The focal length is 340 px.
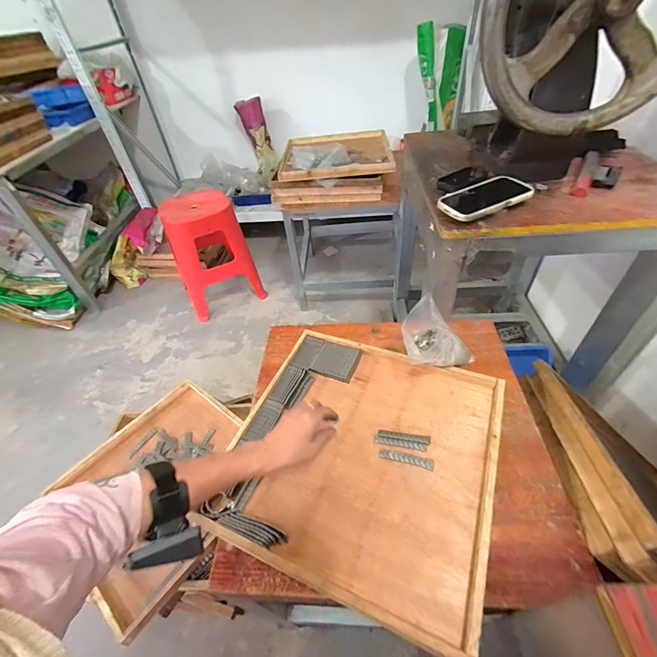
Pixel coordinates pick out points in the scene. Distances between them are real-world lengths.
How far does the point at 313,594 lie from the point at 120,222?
81.71 inches

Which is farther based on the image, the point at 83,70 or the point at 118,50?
the point at 118,50

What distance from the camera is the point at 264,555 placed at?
0.449 metres

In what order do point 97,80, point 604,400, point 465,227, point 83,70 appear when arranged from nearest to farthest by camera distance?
point 465,227 → point 604,400 → point 83,70 → point 97,80

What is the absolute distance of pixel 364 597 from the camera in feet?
1.347

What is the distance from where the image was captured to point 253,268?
1574mm

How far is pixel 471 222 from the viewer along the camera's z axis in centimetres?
61.7

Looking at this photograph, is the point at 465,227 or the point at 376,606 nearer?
the point at 376,606

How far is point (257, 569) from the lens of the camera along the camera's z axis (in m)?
0.455

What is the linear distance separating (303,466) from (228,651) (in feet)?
2.045

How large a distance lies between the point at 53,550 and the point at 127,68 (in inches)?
86.54

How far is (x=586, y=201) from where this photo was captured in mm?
630

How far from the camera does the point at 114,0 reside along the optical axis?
5.145 feet

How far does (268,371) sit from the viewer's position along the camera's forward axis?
697 mm

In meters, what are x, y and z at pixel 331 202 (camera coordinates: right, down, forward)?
(0.012, -0.461, 1.230)

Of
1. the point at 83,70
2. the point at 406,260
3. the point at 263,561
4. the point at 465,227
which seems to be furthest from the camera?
the point at 83,70

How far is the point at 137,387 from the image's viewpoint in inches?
54.26

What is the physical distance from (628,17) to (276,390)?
0.799m

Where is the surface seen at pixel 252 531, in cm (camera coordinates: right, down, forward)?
(-10.6, 28.5, 47.3)

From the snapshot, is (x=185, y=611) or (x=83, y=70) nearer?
(x=185, y=611)

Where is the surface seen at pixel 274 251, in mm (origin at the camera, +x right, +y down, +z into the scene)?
(-313, -450, 1973)

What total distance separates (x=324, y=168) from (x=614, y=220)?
33.26 inches

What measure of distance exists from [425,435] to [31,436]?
55.91 inches
